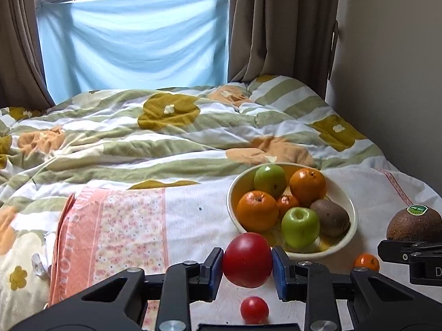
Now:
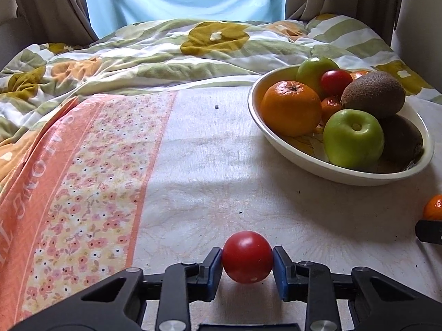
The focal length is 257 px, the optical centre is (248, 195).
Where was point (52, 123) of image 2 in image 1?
[62, 221]
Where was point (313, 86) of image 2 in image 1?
[270, 192]
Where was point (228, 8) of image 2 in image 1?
[174, 72]
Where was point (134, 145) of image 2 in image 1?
[146, 245]
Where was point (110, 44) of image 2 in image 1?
[68, 112]
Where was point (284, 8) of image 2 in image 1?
[227, 70]
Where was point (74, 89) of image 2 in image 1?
[42, 163]
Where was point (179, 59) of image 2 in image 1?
[139, 134]
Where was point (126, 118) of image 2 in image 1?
[129, 219]
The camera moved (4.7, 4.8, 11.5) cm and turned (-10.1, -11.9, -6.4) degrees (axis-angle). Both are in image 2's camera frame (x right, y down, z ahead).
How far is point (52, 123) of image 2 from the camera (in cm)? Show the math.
Same point in image 1: (62, 221)
Lens distortion: too large to triangulate
Depth ≈ 26.7 cm
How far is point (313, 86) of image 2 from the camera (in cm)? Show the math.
Same point in image 1: (270, 192)
Lens distortion: too large to triangulate
Depth ≈ 25.5 cm
